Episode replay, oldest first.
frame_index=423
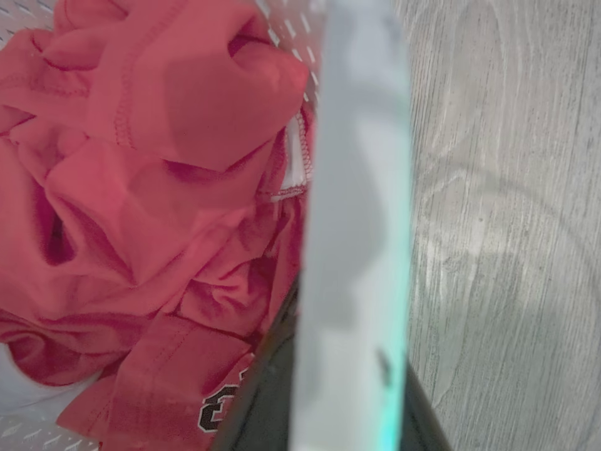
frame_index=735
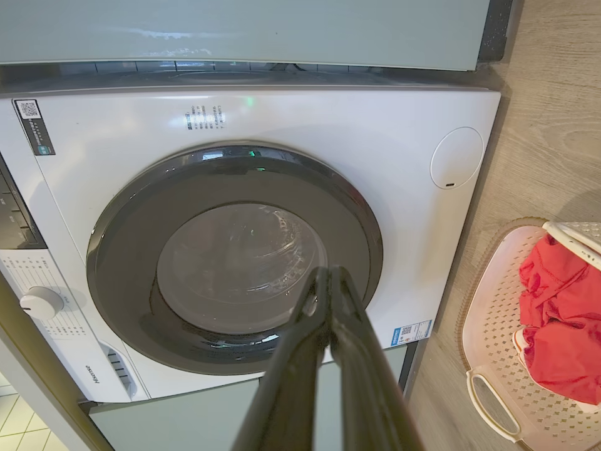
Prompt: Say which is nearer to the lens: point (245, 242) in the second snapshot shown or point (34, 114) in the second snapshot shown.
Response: point (34, 114) in the second snapshot shown

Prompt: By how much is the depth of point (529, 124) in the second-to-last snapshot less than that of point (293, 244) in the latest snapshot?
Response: 15.7 in

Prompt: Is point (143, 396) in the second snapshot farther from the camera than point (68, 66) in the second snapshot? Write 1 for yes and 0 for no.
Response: 1

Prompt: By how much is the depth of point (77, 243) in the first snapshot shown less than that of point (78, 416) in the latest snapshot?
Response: 20.1 in

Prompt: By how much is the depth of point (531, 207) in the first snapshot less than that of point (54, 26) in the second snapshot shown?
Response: 7.4 in

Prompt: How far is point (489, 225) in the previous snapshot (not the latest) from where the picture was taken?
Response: around 7.4 in

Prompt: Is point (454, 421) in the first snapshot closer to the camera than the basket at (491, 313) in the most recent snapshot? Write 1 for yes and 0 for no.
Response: 1

